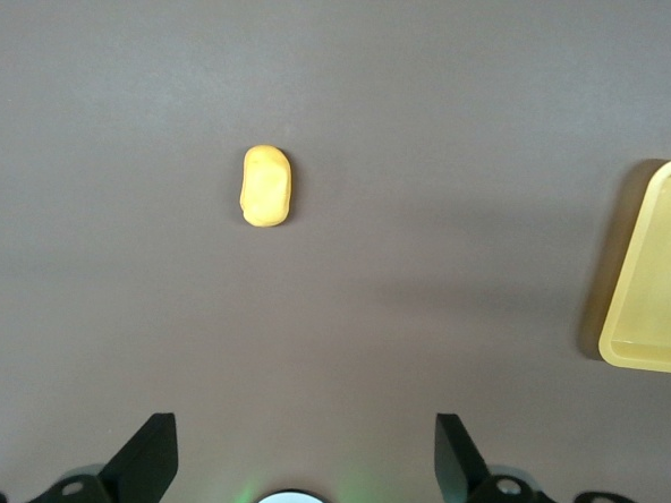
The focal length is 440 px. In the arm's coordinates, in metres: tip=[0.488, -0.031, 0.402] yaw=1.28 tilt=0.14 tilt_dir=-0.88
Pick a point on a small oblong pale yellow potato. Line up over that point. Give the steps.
Small oblong pale yellow potato: at (266, 167)
Going straight down, the gripper lands at: (350, 261)
Error right in the picture ≈ -0.089 m
Error up in the picture ≈ 0.117 m
Picture right, in the arm's axes = (cos(yaw), sin(yaw)) = (cos(1.28), sin(1.28)) = (0.287, 0.958)
Picture up, in the arm's axes = (-sin(yaw), cos(yaw)) = (-0.958, 0.287)
Move = error right · picture right + error up · picture up = -0.089 · (0.287, 0.958) + 0.117 · (-0.958, 0.287) = (-0.138, -0.052) m
Goal = tip + move = (0.488, -0.031) + (-0.138, -0.052) = (0.350, -0.083) m
Distance to move = √((-0.138)² + (-0.052)²) = 0.147 m
Lined up to begin with (within 0.02 m)? 0.147 ≥ 0.02, so no
